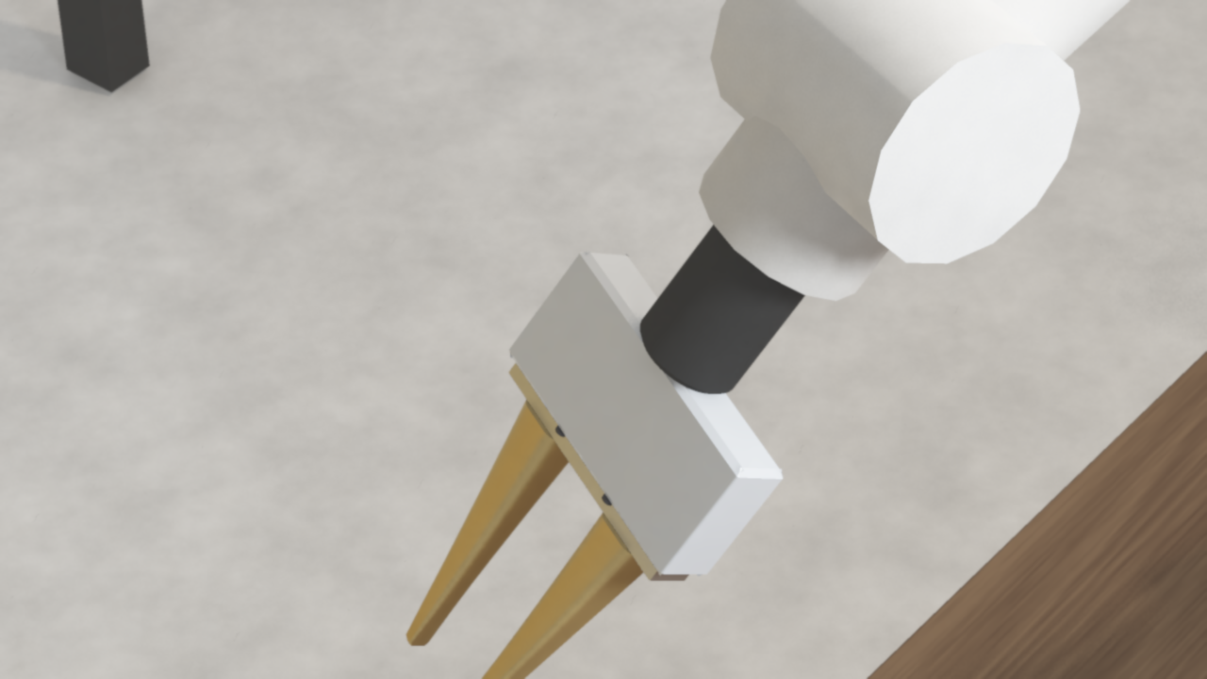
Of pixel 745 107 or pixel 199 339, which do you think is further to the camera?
pixel 199 339

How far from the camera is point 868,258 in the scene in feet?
4.631

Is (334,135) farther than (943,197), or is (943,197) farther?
(334,135)

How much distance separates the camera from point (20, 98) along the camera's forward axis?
3.151 m

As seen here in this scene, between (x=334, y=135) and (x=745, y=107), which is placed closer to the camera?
(x=745, y=107)

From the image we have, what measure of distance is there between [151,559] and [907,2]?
1.481 meters

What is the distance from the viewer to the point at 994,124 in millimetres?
1370

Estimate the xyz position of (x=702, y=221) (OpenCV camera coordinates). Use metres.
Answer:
(0.072, -0.086, 3.022)

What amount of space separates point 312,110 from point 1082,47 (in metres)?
0.588

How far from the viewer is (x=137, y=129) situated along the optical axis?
3.119 meters

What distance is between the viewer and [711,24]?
3.202 meters

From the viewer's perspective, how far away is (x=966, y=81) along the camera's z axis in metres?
1.349

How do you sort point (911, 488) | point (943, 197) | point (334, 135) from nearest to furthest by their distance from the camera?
point (943, 197), point (911, 488), point (334, 135)

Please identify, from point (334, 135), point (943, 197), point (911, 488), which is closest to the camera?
point (943, 197)

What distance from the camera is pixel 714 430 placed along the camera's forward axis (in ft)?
4.720

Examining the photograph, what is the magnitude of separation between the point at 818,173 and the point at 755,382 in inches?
59.29

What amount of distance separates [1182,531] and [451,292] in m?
1.167

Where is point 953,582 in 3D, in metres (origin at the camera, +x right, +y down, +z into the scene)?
(0.231, 0.160, 2.735)

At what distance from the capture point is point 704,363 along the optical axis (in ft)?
4.727

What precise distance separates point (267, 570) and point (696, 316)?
135.8cm

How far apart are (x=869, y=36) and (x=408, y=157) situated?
1740 millimetres

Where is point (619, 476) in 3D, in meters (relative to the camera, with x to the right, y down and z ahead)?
(0.005, 0.048, 1.466)

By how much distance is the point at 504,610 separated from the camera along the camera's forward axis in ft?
8.940
